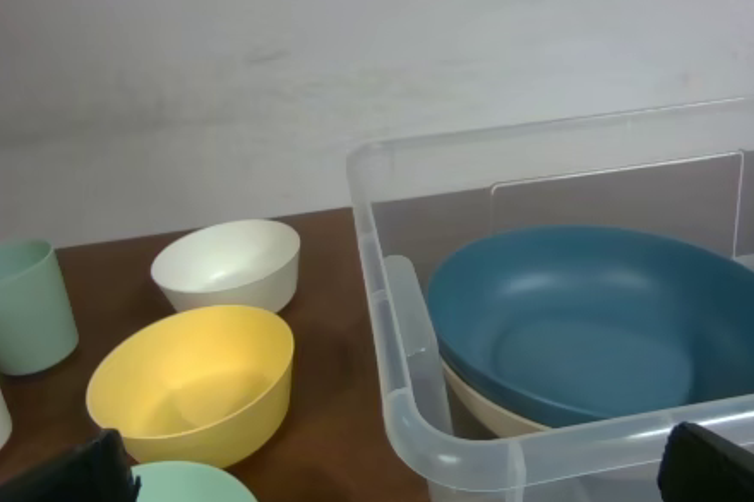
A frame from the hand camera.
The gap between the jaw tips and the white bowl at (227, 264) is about 0.434 m.
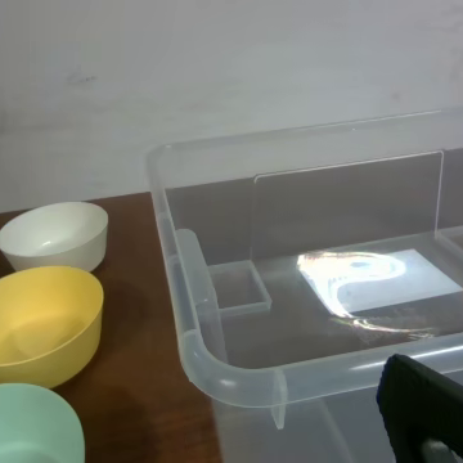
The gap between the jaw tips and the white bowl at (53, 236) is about 0.434 m.
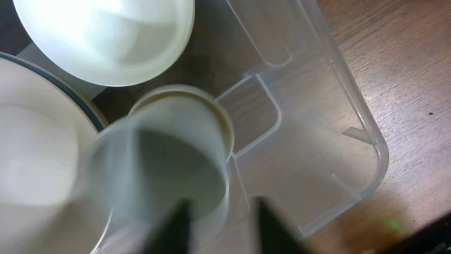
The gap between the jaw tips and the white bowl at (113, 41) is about 0.182 m.
